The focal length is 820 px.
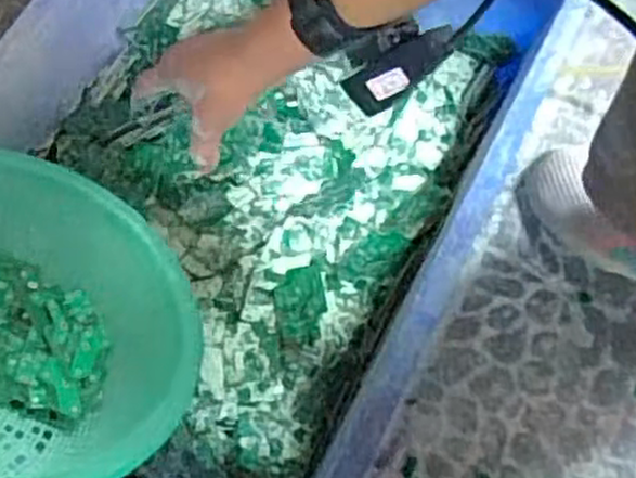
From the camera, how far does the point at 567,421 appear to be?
67.0 cm

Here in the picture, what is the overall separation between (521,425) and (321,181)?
247 mm

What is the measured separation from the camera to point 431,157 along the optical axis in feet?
2.156

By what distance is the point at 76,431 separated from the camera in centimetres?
47.2

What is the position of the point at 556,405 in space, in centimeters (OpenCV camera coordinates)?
(18.4, 12.8, 67.3)

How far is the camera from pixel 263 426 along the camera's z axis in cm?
59.7

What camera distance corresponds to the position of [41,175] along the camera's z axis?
48.5cm

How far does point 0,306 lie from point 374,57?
0.912 feet

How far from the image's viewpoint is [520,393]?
67.5 cm

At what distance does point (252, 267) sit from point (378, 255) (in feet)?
0.306

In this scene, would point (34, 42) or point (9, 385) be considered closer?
point (9, 385)

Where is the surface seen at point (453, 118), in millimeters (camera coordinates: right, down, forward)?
(108, -98, 667)

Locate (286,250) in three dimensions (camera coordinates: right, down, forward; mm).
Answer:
(-25, 8, 620)

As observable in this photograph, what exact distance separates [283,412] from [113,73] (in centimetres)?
32.2

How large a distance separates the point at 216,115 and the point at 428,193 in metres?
0.184

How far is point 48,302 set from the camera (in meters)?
0.496

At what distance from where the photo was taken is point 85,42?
64.0cm

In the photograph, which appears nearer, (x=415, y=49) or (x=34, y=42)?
(x=415, y=49)

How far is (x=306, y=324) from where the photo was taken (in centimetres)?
59.7

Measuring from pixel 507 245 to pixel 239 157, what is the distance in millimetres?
247
